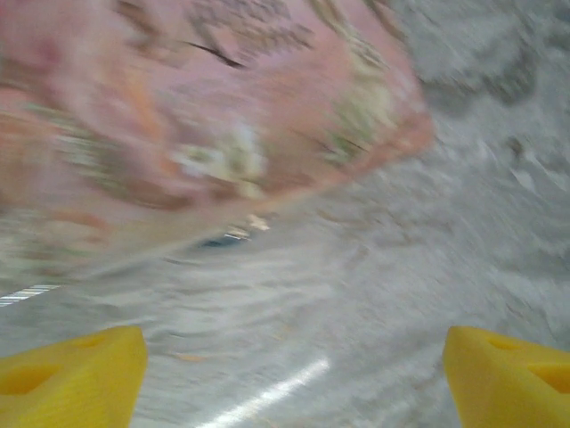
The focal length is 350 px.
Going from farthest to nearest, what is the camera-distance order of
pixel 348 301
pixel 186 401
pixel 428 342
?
pixel 428 342 → pixel 348 301 → pixel 186 401

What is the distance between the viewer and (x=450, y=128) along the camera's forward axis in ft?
1.091

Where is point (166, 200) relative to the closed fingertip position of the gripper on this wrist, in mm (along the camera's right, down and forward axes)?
(-48, -40, 39)

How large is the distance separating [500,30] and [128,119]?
0.434m

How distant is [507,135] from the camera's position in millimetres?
370

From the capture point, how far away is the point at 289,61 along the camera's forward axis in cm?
16.5

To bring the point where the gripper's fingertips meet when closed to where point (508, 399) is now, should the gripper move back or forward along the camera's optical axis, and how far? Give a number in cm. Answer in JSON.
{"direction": "back", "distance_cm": 2.6}

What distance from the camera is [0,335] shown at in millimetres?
171

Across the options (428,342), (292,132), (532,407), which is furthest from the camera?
(428,342)

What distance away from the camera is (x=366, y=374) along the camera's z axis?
256mm

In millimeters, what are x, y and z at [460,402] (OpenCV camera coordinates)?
(42, 47, 86)

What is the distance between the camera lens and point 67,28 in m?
0.125

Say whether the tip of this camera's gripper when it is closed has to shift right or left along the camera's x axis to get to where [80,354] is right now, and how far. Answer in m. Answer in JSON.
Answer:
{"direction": "left", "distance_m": 0.045}

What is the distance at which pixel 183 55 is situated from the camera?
0.470 feet

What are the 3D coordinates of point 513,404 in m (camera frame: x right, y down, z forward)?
(0.042, 0.036, 0.065)

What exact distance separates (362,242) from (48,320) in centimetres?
20.7

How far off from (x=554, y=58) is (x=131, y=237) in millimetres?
537

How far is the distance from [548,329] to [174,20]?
1.397 ft

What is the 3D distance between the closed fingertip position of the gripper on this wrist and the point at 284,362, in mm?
152

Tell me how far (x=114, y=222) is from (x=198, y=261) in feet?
0.319

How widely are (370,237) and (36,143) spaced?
0.221m

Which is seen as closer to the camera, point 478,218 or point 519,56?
point 478,218

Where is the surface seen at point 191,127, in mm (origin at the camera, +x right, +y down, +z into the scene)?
(-39, -35, 140)

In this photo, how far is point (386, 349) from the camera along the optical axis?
0.876 feet

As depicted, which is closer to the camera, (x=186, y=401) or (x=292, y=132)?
(x=292, y=132)

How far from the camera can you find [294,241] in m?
0.246

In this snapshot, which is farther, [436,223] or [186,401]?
[436,223]
